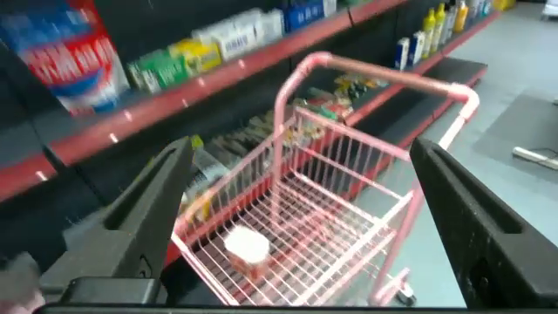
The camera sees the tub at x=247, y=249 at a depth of 59 cm.
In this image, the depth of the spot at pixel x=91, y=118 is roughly 57 cm.
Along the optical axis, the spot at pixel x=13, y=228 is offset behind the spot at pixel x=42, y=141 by 27 cm.
